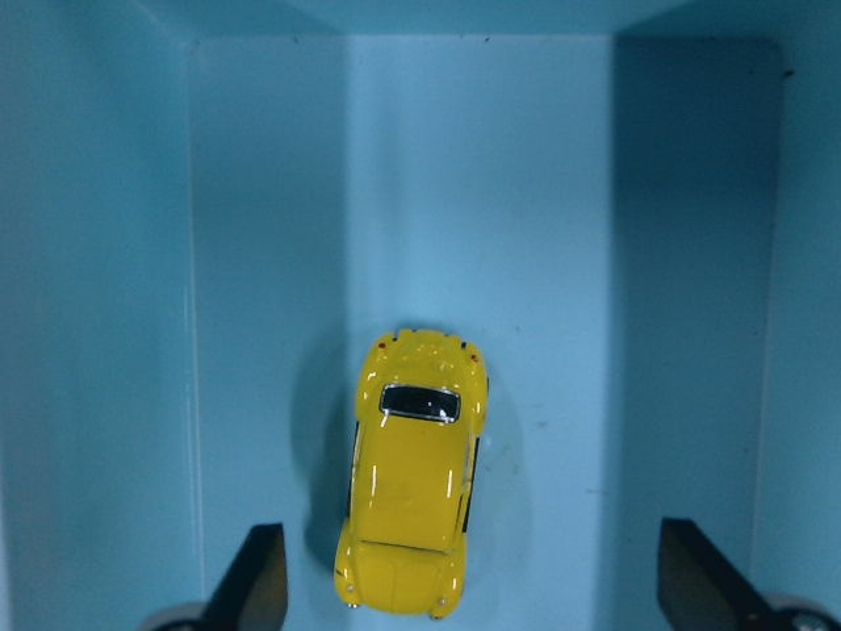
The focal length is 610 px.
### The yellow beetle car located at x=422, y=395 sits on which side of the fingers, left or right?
Left.

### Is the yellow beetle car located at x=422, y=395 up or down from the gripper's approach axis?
Up.

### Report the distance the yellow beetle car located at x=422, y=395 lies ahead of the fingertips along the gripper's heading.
About 4.6 cm.

